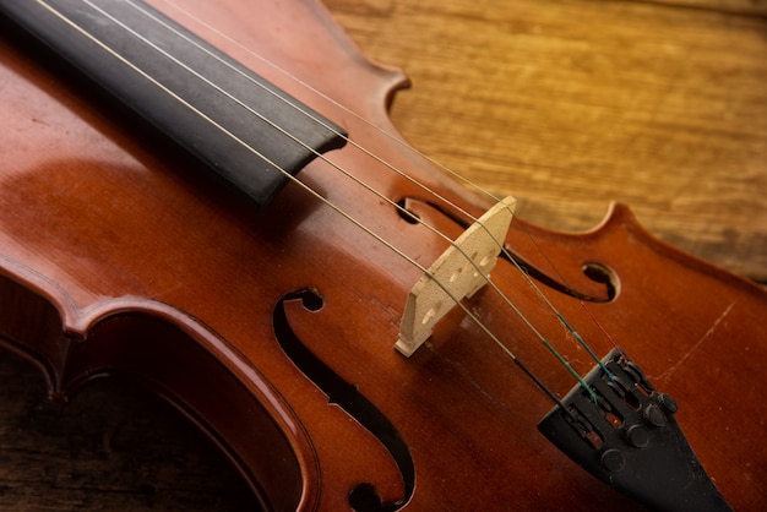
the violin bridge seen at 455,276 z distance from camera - 0.292 m
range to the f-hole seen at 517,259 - 0.315 m
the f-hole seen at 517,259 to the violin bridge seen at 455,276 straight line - 0.028 m
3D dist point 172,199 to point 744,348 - 0.141 m
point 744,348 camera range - 0.313 m
